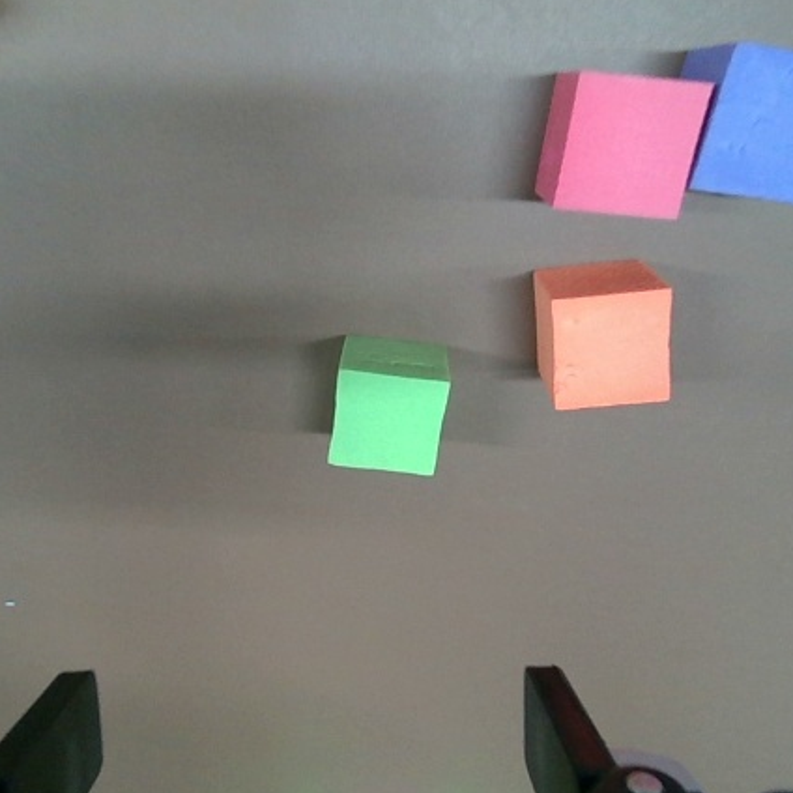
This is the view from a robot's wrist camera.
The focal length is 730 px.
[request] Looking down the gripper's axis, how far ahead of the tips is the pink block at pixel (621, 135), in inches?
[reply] 7.1
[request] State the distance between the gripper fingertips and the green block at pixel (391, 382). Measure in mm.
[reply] 236
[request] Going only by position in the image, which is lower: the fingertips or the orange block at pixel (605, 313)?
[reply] the fingertips
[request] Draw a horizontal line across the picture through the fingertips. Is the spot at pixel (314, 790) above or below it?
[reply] below
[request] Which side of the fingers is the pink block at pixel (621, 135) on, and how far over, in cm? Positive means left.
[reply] -13.0
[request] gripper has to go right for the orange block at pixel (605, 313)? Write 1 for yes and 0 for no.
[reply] 1
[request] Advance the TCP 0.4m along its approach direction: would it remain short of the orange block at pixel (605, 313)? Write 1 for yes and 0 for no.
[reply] 0
